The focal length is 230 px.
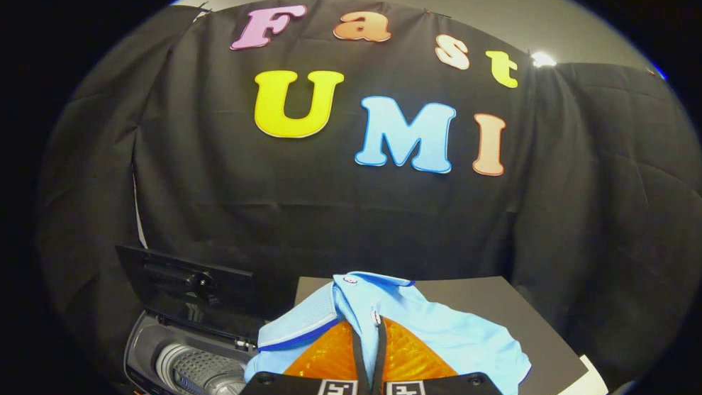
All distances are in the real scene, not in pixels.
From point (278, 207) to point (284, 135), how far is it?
296mm

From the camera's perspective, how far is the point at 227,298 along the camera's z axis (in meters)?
0.32

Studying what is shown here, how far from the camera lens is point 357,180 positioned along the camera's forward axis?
82.1 cm

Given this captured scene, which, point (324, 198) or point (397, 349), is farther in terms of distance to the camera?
point (324, 198)

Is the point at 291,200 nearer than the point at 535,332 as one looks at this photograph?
No

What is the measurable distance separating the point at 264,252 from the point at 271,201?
23.4 centimetres

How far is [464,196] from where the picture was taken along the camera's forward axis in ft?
2.81

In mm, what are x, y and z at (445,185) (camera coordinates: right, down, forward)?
(362, -61, 844)

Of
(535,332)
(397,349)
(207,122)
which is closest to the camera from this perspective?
(397,349)

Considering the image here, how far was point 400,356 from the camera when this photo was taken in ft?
0.25

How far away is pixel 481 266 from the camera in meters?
0.93

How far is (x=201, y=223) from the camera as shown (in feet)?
2.43

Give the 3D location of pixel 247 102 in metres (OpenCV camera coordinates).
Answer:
(-0.382, -0.406, 0.719)

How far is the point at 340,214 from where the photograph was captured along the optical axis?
2.749ft

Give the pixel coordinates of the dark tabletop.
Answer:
(519, 303)

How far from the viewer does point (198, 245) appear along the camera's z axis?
2.453 ft

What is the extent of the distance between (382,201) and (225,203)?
1.899 feet

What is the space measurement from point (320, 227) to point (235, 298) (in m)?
0.53
